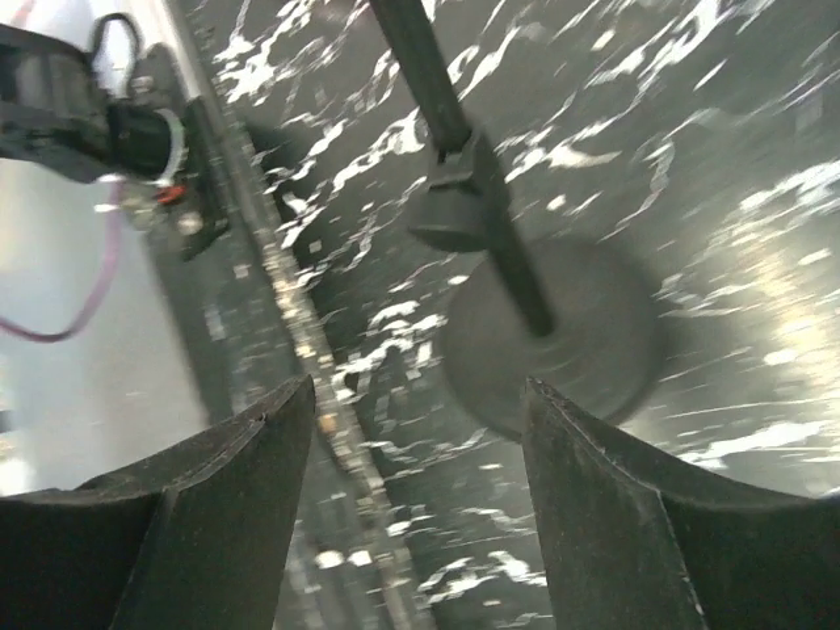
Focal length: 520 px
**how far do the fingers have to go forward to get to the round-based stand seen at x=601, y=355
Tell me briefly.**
Approx. 7.3 centimetres.

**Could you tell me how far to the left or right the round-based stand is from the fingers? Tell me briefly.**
Something like 9.3 centimetres right.

